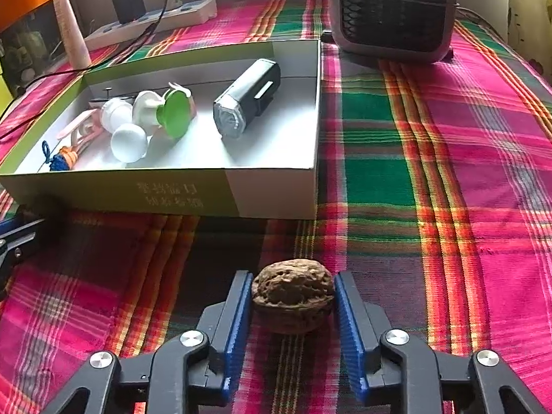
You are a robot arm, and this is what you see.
The black lamp — how wide is it in reality? Round it.
Answer: 1 inch
Out of the black lamp and the box, which one is the farther away?
Answer: The black lamp
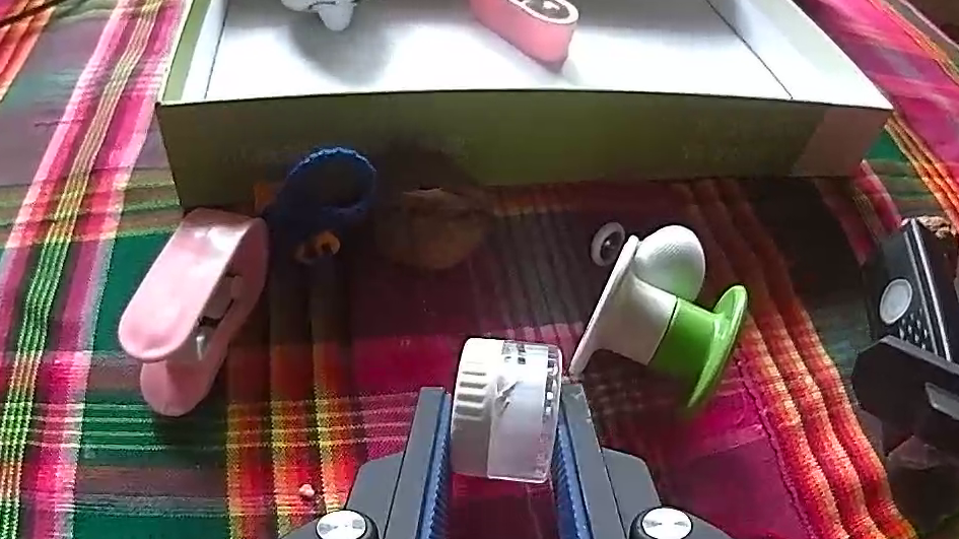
Out of the shallow box and the little white cap, which one is the farther away?
Answer: The shallow box
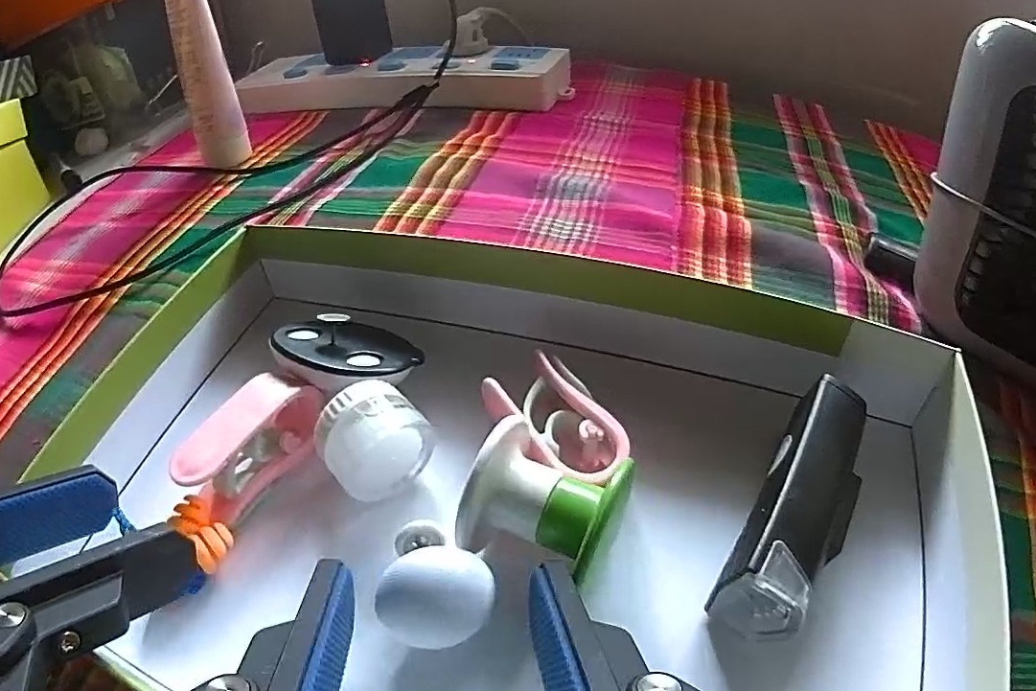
Out of the small white jar and the pale round knob, which one is the farther away?
Answer: The small white jar
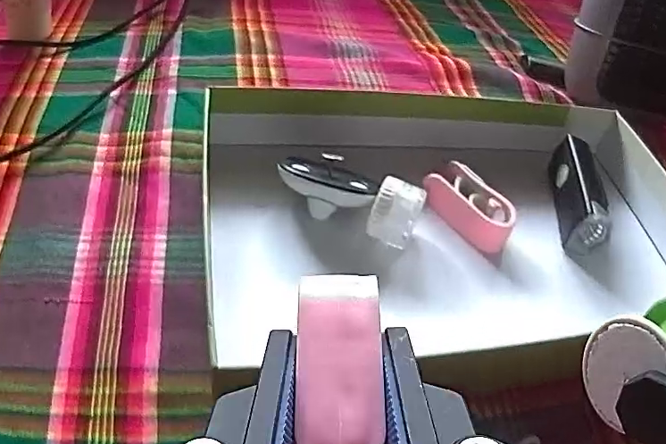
Out of the plaid cloth and the pink clip seen at (x=471, y=206), which one is the farther away?
Answer: The pink clip
